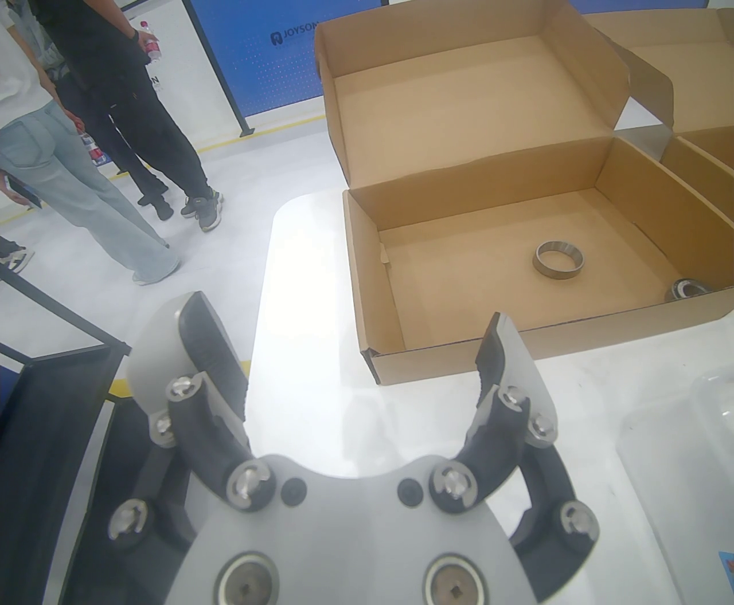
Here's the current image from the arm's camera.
In this picture, how far from the camera is pixel (339, 324) (centimeters)? Answer: approx. 29.8 centimeters
In this picture, how far from the camera is pixel (120, 500) (centimeters)? Answer: approx. 86.1 centimeters
In this picture, how far from the camera is pixel (295, 539) (centimeters)? Answer: approx. 5.1 centimeters
In this picture, how far from the camera is pixel (609, 440) (centimeters)? Answer: approx. 18.7 centimeters
In this picture, how far from the camera is pixel (164, 463) (centimeters)? Answer: approx. 6.8 centimeters
In this picture, how far from the camera is pixel (590, 130) (centimeters)? Answer: approx. 29.0 centimeters
Camera distance of pixel (598, 274) (centimeters)? Answer: approx. 26.5 centimeters
